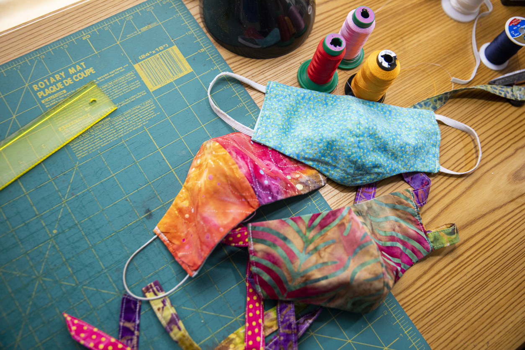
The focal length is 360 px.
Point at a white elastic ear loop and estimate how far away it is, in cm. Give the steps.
Position in the image: (150, 297)
Edges: (129, 256), (164, 296)
Span in pixels = √((164 − 129)² + (296 − 256)²) = 53 px
Real span ≈ 5.0 cm
Depth = focal length × real span ÷ span in pixels = 360 × 5.0 ÷ 53 = 34.0 cm
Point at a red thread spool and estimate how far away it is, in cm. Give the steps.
Position in the image: (323, 64)
Edges: (310, 88), (340, 34)
Span in pixels = √((340 − 310)² + (88 − 34)²) = 62 px
Real span ≈ 6.4 cm
Depth = focal length × real span ÷ span in pixels = 360 × 6.4 ÷ 62 = 37.2 cm
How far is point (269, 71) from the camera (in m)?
0.420
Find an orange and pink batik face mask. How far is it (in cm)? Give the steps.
Position in the image: (227, 194)
Edges: (124, 271), (283, 154)
Span in pixels = √((283 − 124)² + (271 − 154)²) = 197 px
Real span ≈ 19.0 cm
Depth = focal length × real span ÷ span in pixels = 360 × 19.0 ÷ 197 = 34.7 cm
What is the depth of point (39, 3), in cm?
43.1
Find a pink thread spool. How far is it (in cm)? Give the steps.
Position in the image: (356, 35)
Edges: (347, 69), (364, 6)
Span in pixels = √((364 − 347)² + (69 − 6)²) = 65 px
Real span ≈ 6.9 cm
Depth = focal length × real span ÷ span in pixels = 360 × 6.9 ÷ 65 = 38.2 cm
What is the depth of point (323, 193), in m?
0.390
